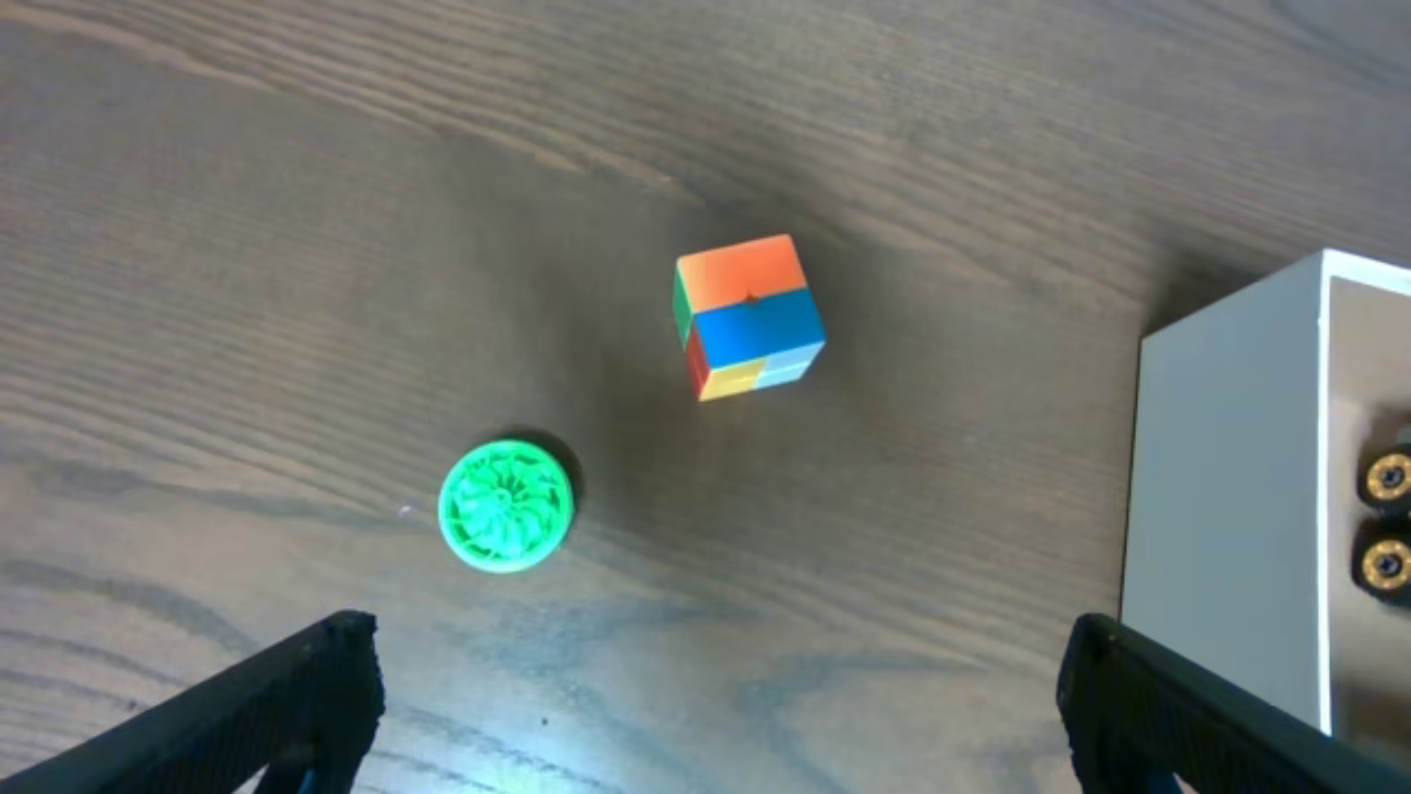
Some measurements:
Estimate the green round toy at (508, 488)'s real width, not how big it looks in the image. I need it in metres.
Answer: 0.051 metres
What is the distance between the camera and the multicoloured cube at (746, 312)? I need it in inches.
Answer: 11.2 inches
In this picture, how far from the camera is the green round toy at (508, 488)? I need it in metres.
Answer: 0.283 metres
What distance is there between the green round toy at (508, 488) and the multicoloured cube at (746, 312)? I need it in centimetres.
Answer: 11.7 centimetres
